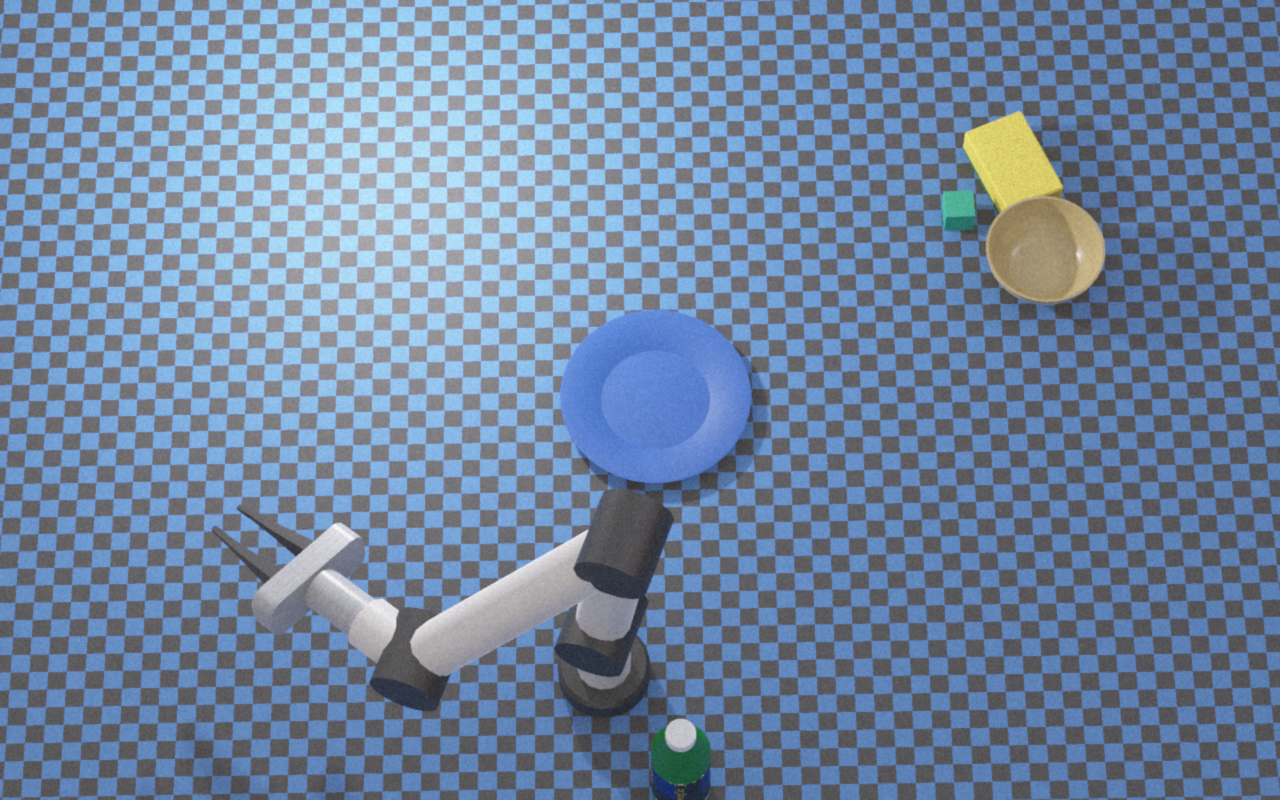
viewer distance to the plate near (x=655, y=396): 381 centimetres
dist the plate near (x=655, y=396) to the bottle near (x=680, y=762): 48 centimetres
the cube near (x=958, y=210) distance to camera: 387 centimetres
